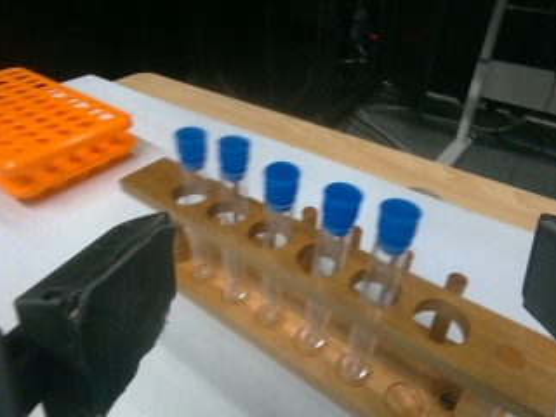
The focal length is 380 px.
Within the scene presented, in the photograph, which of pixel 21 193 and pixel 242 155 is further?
pixel 21 193

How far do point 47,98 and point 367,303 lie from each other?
0.43 meters

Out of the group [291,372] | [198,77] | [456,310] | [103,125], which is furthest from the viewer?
[198,77]

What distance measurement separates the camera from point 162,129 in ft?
1.56

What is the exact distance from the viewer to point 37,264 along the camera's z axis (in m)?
0.30

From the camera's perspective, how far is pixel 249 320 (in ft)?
0.78

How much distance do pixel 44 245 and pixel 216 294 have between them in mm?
164

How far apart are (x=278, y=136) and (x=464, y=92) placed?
1.86 m

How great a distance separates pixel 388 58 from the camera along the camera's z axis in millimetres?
1960

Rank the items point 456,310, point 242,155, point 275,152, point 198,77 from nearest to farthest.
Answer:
1. point 456,310
2. point 242,155
3. point 275,152
4. point 198,77

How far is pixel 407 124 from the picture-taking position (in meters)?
1.85

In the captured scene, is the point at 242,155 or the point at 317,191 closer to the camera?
the point at 242,155

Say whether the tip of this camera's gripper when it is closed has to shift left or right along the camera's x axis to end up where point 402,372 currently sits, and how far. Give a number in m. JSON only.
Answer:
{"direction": "right", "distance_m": 0.051}

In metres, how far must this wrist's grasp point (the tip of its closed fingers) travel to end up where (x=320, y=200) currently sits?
0.24

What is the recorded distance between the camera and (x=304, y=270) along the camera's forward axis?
7.40 inches

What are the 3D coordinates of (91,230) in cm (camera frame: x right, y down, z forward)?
(-15.7, 1.8, 33.3)

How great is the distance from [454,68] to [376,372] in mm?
2097

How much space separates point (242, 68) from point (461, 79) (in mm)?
1170

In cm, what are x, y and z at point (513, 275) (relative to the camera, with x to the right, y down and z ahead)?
(18.0, 5.1, 27.3)

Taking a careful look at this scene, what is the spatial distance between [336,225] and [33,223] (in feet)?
0.98

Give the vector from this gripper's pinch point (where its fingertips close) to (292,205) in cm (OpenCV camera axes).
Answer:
(-1.1, -0.8, 6.2)

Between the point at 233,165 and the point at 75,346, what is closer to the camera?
the point at 75,346

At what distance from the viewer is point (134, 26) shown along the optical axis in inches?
54.63

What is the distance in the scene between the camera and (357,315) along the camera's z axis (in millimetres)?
156

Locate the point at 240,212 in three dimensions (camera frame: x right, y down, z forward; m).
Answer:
(-0.019, 0.002, 0.204)

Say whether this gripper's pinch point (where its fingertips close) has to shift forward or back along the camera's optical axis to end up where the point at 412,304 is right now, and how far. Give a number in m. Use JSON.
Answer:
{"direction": "forward", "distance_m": 0.045}

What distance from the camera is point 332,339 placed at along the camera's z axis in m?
0.22
